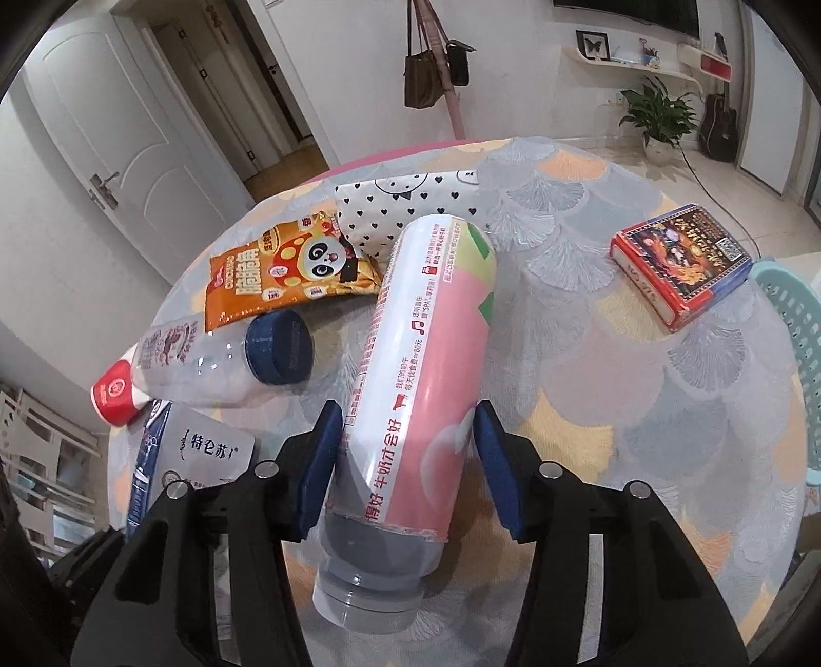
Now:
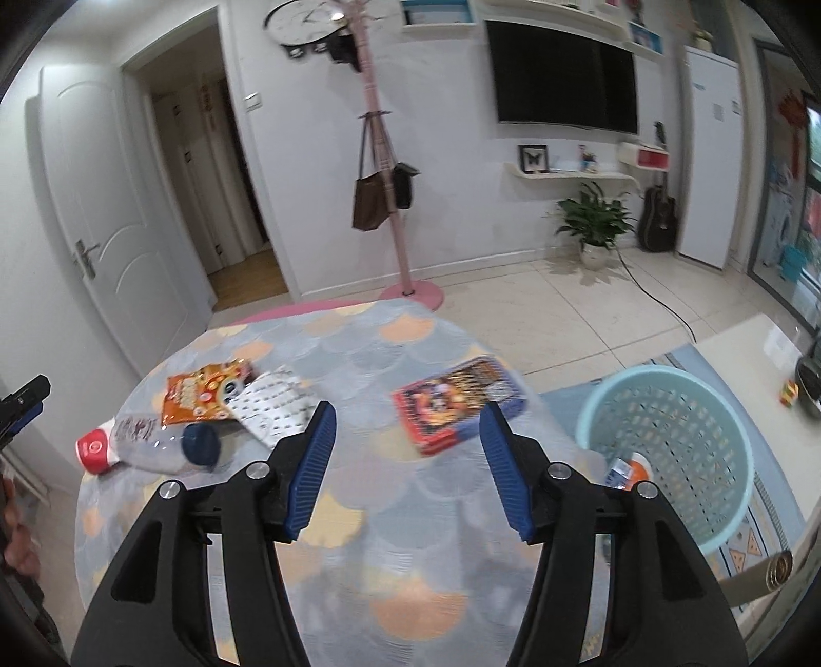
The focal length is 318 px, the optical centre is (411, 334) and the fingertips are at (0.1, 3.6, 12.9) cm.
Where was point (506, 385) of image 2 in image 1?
[730, 242]
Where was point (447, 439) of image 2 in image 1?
[701, 306]
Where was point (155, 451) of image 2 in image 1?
[200, 374]
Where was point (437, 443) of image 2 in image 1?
[694, 311]
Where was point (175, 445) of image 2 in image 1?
[233, 357]
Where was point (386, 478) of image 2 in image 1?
[631, 369]
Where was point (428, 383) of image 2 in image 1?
[653, 227]
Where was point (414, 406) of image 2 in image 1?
[652, 256]
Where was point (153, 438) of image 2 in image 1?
[193, 354]
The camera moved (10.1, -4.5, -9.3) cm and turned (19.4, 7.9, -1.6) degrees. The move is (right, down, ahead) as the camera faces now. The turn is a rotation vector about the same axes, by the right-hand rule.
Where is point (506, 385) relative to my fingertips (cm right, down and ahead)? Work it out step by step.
In image 1: (730, 242)
Lens distortion: too large to triangulate
Depth ≈ 23.5 cm
Right of the camera ≈ 7.3 cm
Down from the camera ≈ 3.9 cm
From the fingertips = (right, down, depth) − fingertips = (7.3, 3.9, 23.5) − (0.1, 3.6, 12.9) = (7.2, 0.3, 10.6) cm
Between the fingers? no
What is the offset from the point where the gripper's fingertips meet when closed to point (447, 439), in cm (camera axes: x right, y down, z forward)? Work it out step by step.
In image 1: (701, 306)
Lens distortion: too large to triangulate
Depth ≈ 21.5 cm
Right of the camera ≈ 2.6 cm
Down from the camera ≈ 7.5 cm
From the fingertips = (right, down, depth) − fingertips = (2.6, 7.5, 21.5) − (0.1, 3.6, 12.9) = (2.5, 3.9, 8.6) cm
Between the fingers? no
